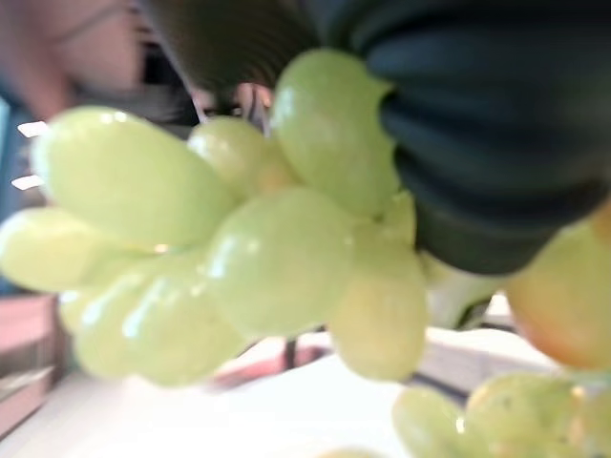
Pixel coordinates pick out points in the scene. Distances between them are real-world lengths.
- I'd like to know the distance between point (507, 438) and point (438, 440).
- approx. 2.6 cm
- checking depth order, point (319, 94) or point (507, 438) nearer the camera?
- point (319, 94)
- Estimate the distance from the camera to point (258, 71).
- approx. 6.1 cm
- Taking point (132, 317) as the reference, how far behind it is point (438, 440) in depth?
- approx. 4.0 cm
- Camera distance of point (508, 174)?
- approx. 3.8 cm
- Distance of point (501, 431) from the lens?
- approx. 7.3 cm
